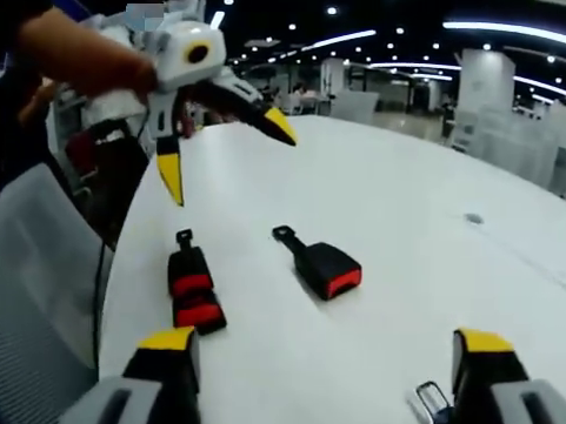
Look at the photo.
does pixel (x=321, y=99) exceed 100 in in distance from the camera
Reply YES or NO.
YES.

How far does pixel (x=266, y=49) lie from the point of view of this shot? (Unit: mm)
About 5339 mm.

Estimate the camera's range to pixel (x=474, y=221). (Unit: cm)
About 36.2 cm.

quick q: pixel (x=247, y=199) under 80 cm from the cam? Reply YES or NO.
YES.

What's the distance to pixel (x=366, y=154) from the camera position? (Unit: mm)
About 750 mm.

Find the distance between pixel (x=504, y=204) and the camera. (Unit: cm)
About 41.9 cm.

